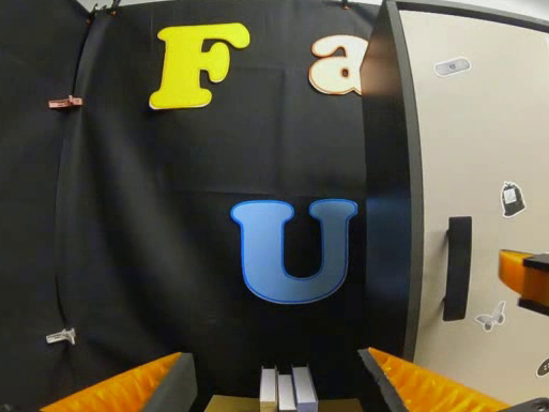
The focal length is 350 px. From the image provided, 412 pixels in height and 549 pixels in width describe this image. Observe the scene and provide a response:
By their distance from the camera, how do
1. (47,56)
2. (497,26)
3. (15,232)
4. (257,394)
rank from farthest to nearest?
(257,394)
(47,56)
(15,232)
(497,26)

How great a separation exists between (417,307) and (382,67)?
412mm

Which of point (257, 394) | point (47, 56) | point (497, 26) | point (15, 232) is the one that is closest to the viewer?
point (497, 26)

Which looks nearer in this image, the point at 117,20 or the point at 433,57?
the point at 433,57

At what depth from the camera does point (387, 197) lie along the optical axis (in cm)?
51.1

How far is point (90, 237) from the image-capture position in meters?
0.824

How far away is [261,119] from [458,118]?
1.921 ft

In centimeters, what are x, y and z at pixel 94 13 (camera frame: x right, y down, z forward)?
(-61.3, -73.6, 86.7)

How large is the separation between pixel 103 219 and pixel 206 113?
427 mm

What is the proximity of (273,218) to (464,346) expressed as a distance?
1.868 ft

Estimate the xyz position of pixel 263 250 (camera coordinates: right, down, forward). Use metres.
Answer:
(-0.027, 0.127, 0.844)

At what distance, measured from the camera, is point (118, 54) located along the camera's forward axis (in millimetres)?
868

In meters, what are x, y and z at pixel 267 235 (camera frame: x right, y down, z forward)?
(-0.019, 0.085, 0.845)

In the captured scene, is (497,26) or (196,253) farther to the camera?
(196,253)

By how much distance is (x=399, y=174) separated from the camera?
1.448 feet

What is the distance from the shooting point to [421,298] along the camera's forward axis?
0.386 m

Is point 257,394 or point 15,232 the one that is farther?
point 257,394

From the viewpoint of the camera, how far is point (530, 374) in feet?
1.151

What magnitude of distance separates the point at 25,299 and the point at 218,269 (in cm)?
50.2

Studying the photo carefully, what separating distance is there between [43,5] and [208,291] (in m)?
1.006

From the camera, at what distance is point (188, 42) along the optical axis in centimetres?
89.4

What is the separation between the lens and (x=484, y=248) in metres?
0.368

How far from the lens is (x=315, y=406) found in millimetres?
475
